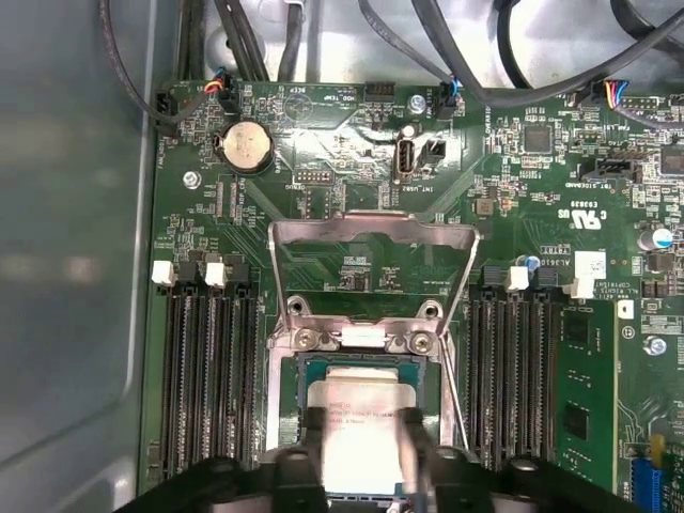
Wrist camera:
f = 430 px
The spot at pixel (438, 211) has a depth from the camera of 17.8 centimetres.
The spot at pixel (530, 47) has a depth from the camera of 19.5 centimetres.
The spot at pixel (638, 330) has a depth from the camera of 17.4 centimetres.
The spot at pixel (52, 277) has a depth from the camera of 12.3 centimetres.
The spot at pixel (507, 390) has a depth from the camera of 17.1 centimetres.
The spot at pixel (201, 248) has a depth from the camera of 17.8 centimetres.
